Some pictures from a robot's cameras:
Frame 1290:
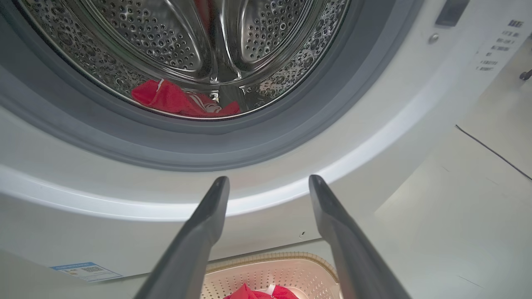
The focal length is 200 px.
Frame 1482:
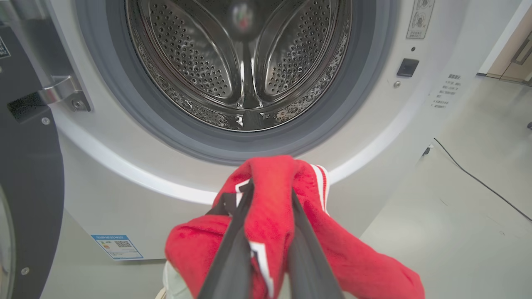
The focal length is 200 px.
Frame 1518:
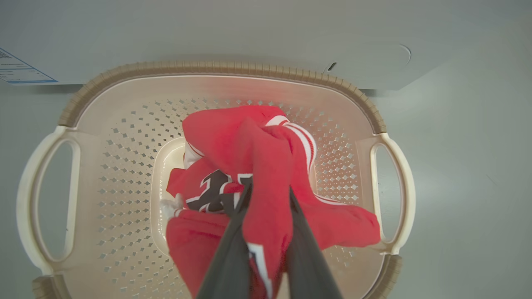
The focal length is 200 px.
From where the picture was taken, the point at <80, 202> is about 172 mm away.
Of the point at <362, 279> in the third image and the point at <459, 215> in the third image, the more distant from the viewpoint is the point at <459, 215> in the third image.
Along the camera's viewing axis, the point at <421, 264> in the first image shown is 426 mm out.
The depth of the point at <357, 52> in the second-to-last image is 225 mm.
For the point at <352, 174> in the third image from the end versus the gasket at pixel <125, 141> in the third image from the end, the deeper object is the point at <352, 174> in the third image from the end.
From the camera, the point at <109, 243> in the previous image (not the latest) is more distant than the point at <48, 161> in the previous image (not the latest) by 185 mm.
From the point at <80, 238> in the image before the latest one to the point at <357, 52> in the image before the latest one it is 655 mm.
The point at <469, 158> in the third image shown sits 377 mm from the camera.
